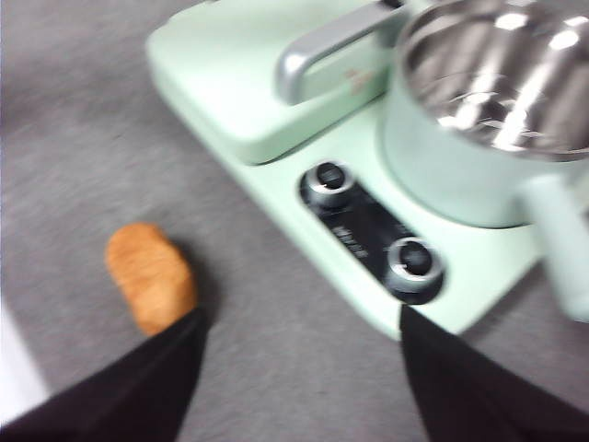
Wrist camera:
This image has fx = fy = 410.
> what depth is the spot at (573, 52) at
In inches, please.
11.7 in from the camera.
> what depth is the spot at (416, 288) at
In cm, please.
Roughly 28.0 cm from the viewpoint.
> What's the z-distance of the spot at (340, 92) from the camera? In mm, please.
Roughly 341 mm from the viewpoint.
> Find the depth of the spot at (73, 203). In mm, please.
383 mm, roughly.
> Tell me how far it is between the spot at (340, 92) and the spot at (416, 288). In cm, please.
~16.9 cm
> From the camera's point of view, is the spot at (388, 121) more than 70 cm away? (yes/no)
No
